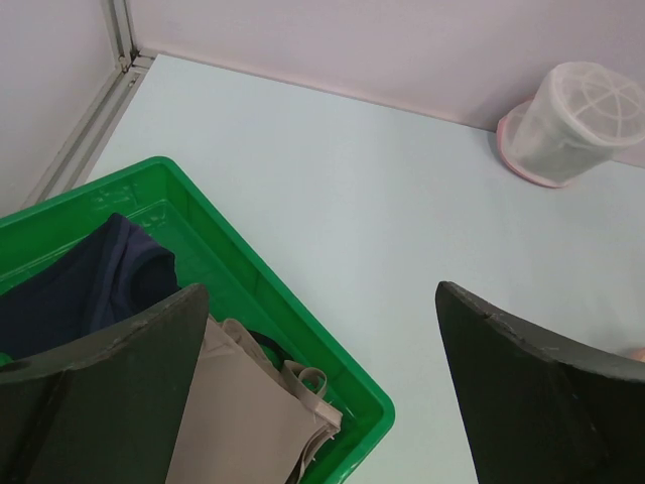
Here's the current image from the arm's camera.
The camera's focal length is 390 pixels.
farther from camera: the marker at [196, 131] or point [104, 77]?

I can't see the marker here.

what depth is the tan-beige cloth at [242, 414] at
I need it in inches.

Around 11.9 inches.

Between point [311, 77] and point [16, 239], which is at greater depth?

Point [311, 77].

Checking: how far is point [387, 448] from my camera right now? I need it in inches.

Around 14.7 inches.

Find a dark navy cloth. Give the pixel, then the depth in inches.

[91, 288], 12.4 inches

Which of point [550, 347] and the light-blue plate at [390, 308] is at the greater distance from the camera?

I can't spot any light-blue plate.

